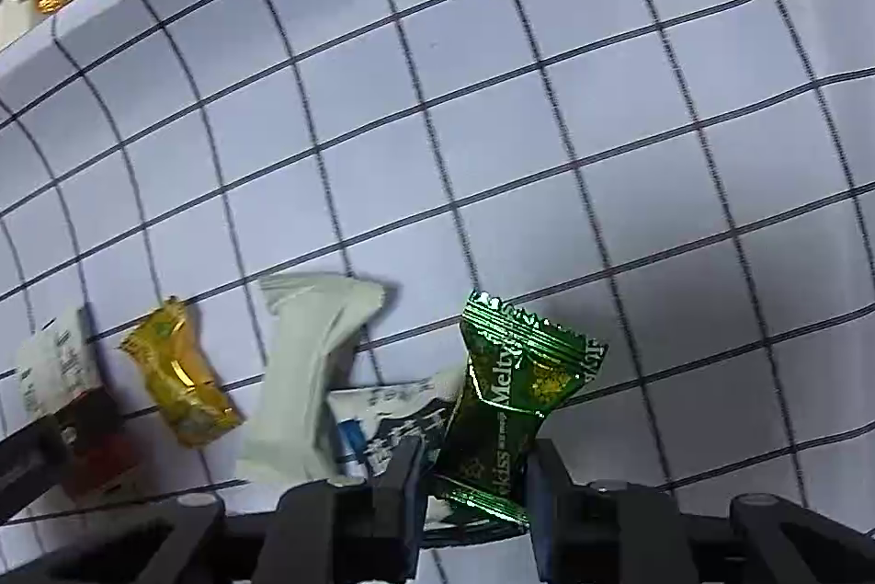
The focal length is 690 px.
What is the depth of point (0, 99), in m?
0.216
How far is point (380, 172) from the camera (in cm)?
21.7
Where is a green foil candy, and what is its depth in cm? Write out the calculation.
Position in the image: (527, 362)
Opposite edges: (460, 503), (541, 317)
Apparent size = √((541 − 460)² + (503 − 317)²) = 203 px
Real size ≈ 4.2 cm
Depth = focal length × real size / apparent size = 690 × 4.2 / 203 = 14.3 cm
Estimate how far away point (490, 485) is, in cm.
13.5
